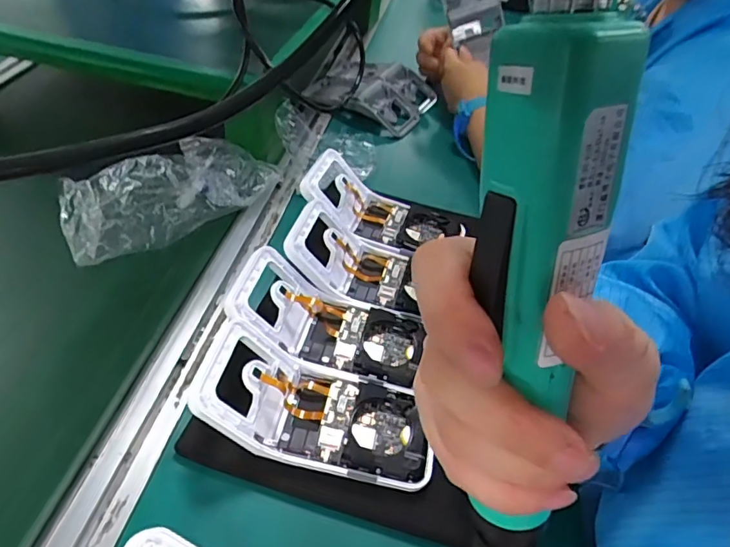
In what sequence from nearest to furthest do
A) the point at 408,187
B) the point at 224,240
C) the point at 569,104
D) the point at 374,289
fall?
the point at 569,104, the point at 374,289, the point at 224,240, the point at 408,187

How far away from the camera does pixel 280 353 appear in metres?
0.396

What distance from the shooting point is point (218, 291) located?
492 millimetres

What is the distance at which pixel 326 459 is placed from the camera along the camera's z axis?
352 mm

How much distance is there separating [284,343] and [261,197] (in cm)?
21.6

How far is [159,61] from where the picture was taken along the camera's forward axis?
51.6 cm

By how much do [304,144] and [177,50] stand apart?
28.2cm

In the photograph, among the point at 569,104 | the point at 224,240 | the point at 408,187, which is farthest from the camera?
the point at 408,187

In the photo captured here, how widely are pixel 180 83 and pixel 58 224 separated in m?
0.184

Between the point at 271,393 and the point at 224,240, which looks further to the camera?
the point at 224,240

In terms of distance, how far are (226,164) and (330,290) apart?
20.4cm

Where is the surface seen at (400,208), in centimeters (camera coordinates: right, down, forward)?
(3.9, -7.2, 56.0)

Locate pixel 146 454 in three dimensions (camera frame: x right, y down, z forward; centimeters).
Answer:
(-15.3, 12.7, 36.0)

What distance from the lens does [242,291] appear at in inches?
15.55

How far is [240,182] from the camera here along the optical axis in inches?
22.06

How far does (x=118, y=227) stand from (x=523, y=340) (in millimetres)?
467

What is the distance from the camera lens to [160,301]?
49.9cm

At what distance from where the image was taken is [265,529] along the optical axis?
337 millimetres

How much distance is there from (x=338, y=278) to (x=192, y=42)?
46.4 cm

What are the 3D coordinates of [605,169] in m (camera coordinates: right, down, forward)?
(0.059, -0.025, 0.125)

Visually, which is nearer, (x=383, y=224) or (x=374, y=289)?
(x=374, y=289)

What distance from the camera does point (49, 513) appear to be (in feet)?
1.091
